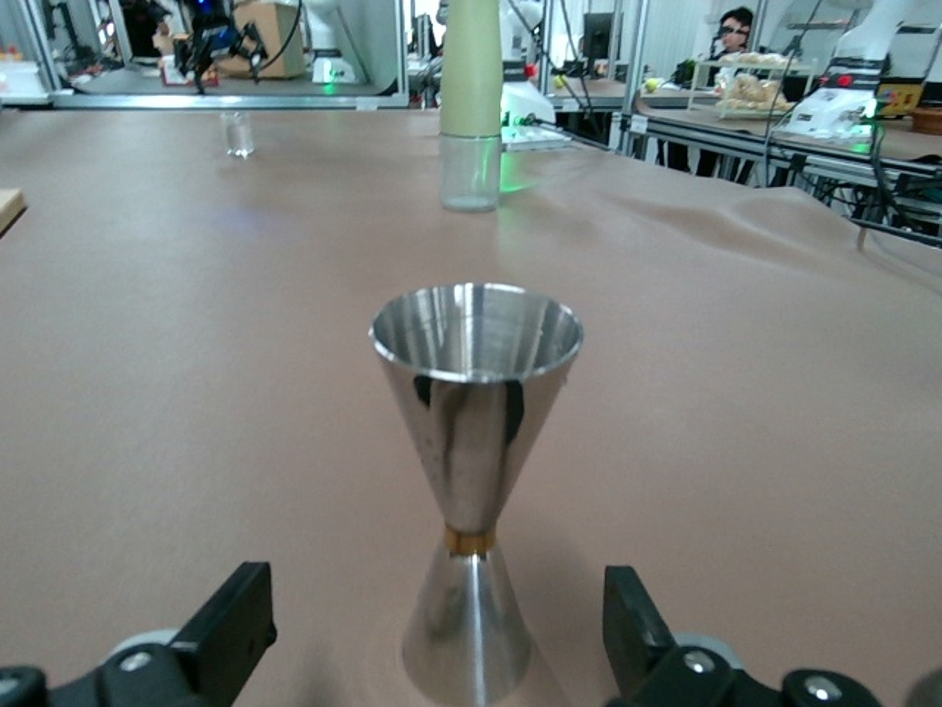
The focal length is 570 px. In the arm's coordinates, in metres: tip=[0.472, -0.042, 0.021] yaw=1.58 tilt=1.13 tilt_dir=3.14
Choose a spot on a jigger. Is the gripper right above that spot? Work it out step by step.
Jigger: at (474, 442)
Spot straight below the gripper: (440, 575)
Offset right in the picture ≈ 0.010 m
Offset up in the picture ≈ -0.006 m (measured parallel to the ground, though from here the point appears above the landing spot)
Picture right, in the arm's axes = (cos(yaw), sin(yaw)) = (cos(1.58), sin(1.58)) = (-0.009, 1.000)
Picture up, in the arm's axes = (-sin(yaw), cos(yaw)) = (-1.000, -0.009)
Move = offset right * picture right + offset up * picture up = 0.010 * (-0.009, 1.000) + (-0.006) * (-1.000, -0.009) = (0.006, 0.010) m
New position = tip + move = (0.472, -0.042) + (0.006, 0.010) = (0.478, -0.032) m
Length of the move = sqrt(0.006^2 + 0.010^2) = 0.012 m
Lined up (within 0.02 m)? 0.012 < 0.02, so yes
